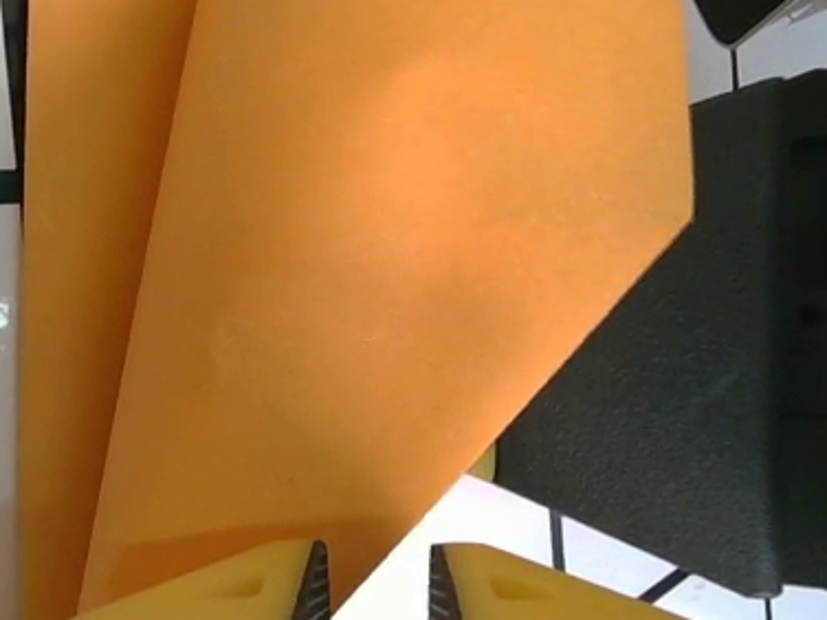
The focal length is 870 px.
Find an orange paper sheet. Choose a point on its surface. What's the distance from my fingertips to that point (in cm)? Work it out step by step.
Where the fingertips would meet: pixel (380, 581), depth ≈ 9.4 cm
Orange paper sheet: pixel (427, 159), depth ≈ 9.9 cm
Forward = object depth - fingertip depth = 9.9 - 9.4 = 0.5 cm
Right of the fingertips ≈ 0.5 cm
Down from the fingertips ≈ -4.6 cm
Straight-line distance = √(forward² + right² + down²) = √(0.5² + 0.5² + (-4.6)²) = 4.7 cm
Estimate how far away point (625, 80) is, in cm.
9.5
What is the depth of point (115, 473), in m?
0.105
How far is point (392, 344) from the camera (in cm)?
10.0
